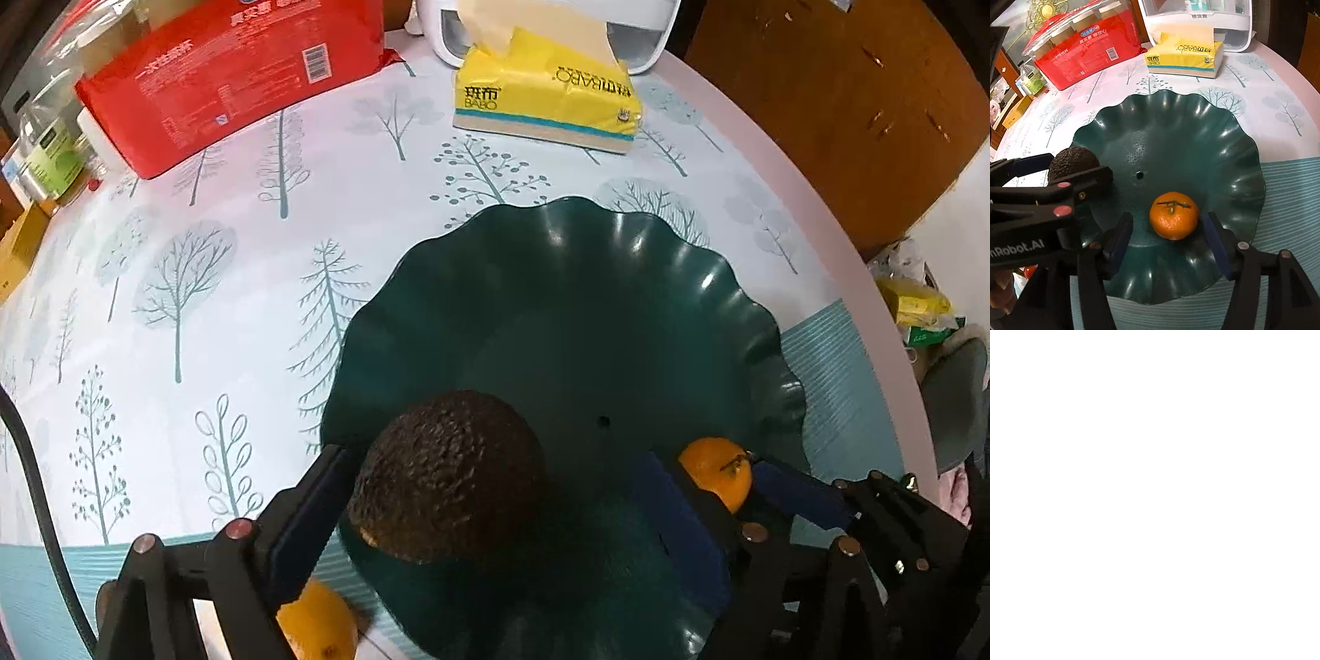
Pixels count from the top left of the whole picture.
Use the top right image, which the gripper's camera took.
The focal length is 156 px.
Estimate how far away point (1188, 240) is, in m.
0.124
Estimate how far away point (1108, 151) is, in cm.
18.6
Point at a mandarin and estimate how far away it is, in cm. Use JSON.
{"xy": [1173, 216], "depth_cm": 10.9}
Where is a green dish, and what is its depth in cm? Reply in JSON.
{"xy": [1239, 141], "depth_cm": 14.0}
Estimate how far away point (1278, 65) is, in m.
0.232
